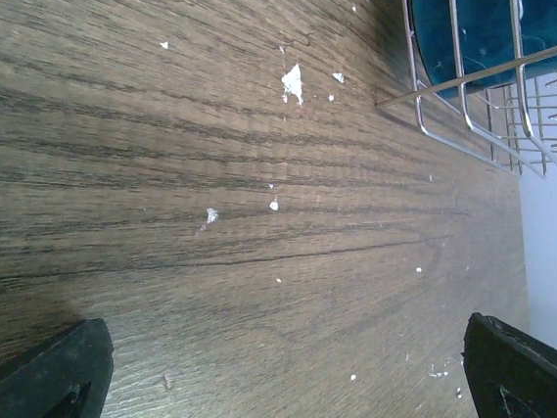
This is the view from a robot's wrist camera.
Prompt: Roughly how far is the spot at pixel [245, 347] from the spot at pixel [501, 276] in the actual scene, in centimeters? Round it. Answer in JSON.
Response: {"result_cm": 46}

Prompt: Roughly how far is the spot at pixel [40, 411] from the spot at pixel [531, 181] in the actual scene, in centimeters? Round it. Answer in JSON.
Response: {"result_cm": 77}

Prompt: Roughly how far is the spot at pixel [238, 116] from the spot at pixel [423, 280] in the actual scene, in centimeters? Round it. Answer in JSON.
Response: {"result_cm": 20}

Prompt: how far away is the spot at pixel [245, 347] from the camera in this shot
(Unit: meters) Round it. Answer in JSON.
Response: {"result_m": 0.14}

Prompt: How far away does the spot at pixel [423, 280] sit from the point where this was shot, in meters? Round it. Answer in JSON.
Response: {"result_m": 0.28}

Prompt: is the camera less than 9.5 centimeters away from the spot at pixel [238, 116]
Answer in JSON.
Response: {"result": false}

